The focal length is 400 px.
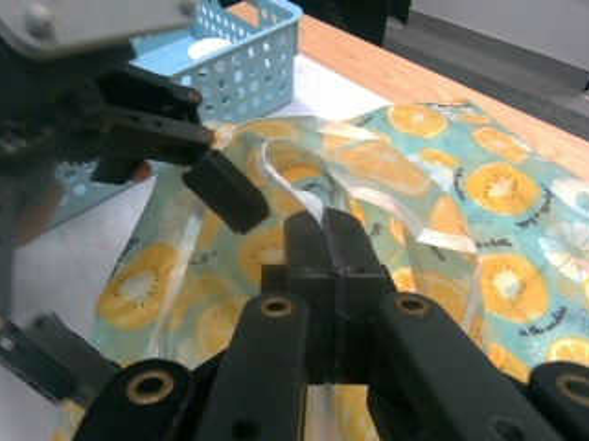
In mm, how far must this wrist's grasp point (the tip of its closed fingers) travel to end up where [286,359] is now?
55

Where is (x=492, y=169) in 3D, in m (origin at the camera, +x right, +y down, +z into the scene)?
(0.145, -0.037, 0.296)

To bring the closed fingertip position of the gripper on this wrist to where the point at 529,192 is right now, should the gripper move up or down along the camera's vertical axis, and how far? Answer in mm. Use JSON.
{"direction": "up", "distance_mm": 26}

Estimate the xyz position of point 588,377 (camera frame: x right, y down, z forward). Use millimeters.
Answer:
(42, 23, 58)

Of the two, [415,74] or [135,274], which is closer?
[135,274]

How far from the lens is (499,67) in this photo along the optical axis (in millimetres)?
1552

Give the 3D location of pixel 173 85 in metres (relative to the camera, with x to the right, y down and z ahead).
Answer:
(-0.056, -0.063, 0.184)

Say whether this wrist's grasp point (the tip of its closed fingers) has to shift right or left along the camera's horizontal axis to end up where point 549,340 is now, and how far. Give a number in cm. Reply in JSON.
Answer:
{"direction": "right", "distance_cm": 13.5}

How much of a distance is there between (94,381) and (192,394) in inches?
2.81

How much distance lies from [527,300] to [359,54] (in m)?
0.349

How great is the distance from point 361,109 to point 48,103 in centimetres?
29.2

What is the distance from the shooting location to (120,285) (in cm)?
19.0

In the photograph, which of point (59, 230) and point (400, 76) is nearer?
point (59, 230)

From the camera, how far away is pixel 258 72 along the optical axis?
1.093 feet

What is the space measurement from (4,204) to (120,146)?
5.3 centimetres

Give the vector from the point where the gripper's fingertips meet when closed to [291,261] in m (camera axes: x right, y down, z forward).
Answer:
(-0.006, 0.003, -0.025)

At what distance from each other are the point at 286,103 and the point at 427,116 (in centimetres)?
12.9

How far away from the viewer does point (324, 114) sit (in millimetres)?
374

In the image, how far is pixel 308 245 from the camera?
0.314 feet

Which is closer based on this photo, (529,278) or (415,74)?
(529,278)

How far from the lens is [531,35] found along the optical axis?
1.455 m

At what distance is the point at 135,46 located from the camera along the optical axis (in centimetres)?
44.6

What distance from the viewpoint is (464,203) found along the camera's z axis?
28.6cm

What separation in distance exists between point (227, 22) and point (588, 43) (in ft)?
4.718

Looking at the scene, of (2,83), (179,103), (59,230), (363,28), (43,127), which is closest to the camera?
(2,83)

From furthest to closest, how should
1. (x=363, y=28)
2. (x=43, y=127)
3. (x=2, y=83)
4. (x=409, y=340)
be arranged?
(x=363, y=28) → (x=43, y=127) → (x=2, y=83) → (x=409, y=340)

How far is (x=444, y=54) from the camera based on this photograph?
5.370ft
